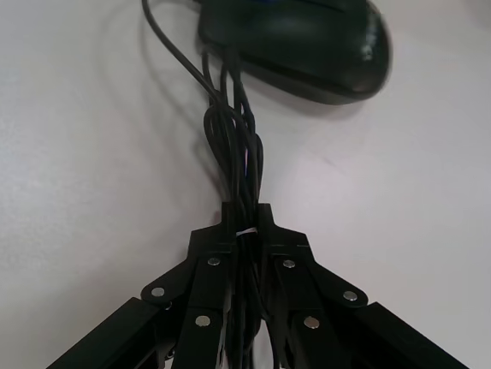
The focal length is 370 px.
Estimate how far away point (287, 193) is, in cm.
21.6
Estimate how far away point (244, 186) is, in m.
0.160
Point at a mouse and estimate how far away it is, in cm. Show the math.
Position in the image: (311, 44)
Opposite edges: (215, 52), (390, 52)
Size in pixels = 390 - 215 = 175 px
Real size ≈ 9.5 cm
Distance = focal length × real size / size in pixels = 370 × 9.5 / 175 = 20.1 cm
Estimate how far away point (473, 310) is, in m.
0.244
